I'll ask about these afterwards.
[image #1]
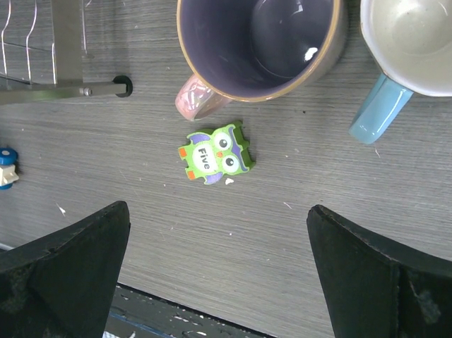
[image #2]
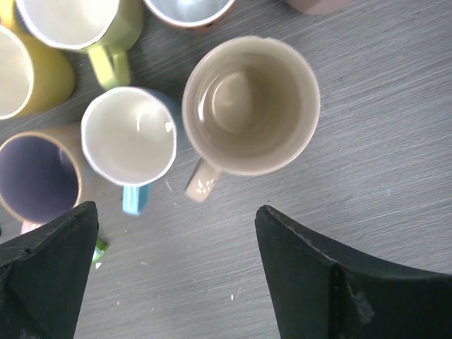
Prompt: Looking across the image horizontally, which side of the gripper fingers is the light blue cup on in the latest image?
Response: Left.

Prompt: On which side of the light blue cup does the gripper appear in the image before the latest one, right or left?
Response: Left.

